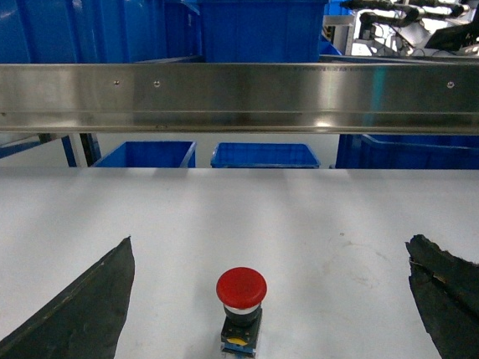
Quick check: fingertips to the red button at <241, 287>, along the approach axis, how far? Answer: 10.7 centimetres
Gripper needs to face the red button at <241, 287>. What's the shift across and up/down? Answer: Left by 0.5 centimetres and down by 13.0 centimetres
